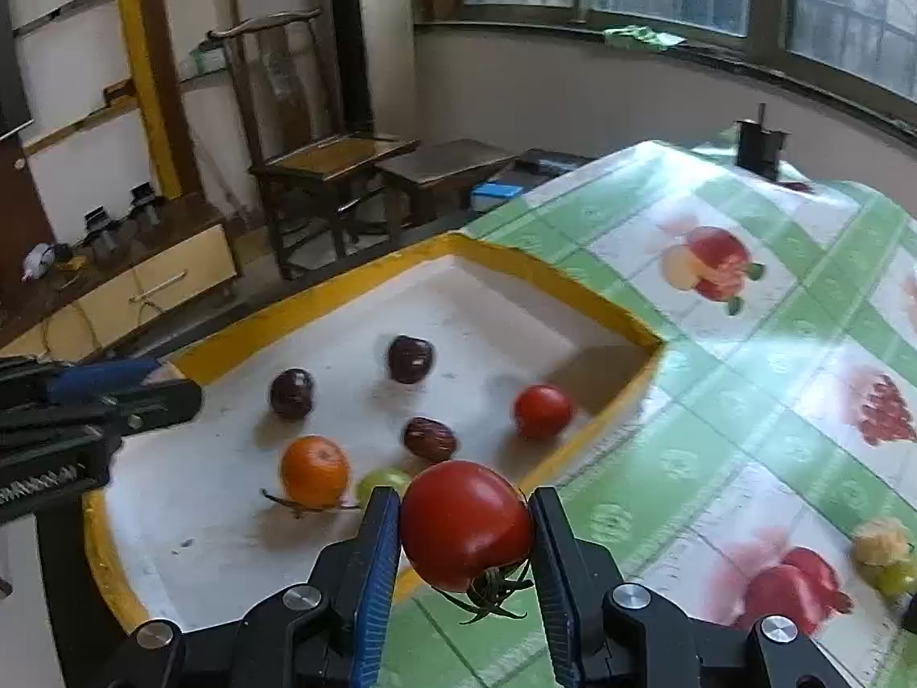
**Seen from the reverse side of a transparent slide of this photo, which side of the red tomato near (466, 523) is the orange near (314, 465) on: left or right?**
Right.

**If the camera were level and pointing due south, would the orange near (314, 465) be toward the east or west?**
East.

